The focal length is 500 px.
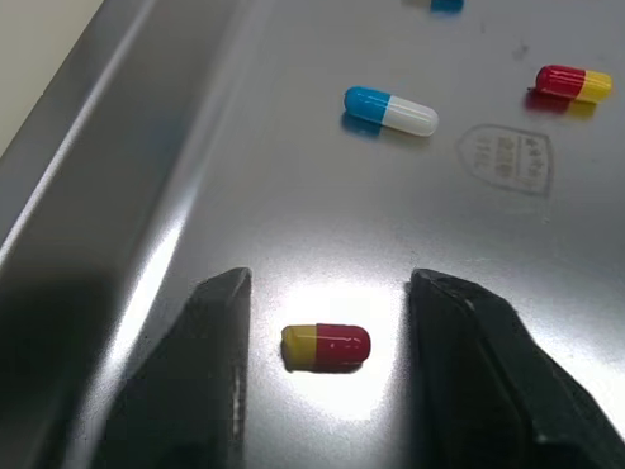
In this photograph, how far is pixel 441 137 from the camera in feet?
0.41

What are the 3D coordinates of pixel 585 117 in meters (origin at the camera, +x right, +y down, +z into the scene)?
(0.071, -0.031, 0.133)

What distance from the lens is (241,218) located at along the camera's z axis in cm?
10.9

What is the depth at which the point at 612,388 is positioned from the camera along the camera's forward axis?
9.6cm

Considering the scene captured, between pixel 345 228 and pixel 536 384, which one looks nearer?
pixel 536 384

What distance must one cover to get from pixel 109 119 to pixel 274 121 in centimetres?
4.1

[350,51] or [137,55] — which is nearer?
[137,55]

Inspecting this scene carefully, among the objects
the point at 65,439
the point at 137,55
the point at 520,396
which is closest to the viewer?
the point at 520,396

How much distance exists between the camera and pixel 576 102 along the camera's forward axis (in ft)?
0.44

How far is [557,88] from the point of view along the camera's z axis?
0.429ft

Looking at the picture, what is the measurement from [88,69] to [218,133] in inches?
1.29

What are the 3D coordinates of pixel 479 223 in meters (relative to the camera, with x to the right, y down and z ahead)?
(0.038, -0.002, 0.114)

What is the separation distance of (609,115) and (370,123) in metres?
0.06

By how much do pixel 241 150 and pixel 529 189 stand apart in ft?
0.23

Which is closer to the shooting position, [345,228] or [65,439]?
[65,439]

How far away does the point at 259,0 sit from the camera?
0.14 meters

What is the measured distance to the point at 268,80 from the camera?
12.9cm

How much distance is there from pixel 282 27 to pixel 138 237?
75 mm

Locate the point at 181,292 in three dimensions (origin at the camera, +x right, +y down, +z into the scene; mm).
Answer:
(-27, 12, 100)

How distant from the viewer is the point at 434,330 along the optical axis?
0.08 meters

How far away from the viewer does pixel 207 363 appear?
0.07m

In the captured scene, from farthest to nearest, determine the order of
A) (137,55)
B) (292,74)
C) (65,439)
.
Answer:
(292,74) → (137,55) → (65,439)
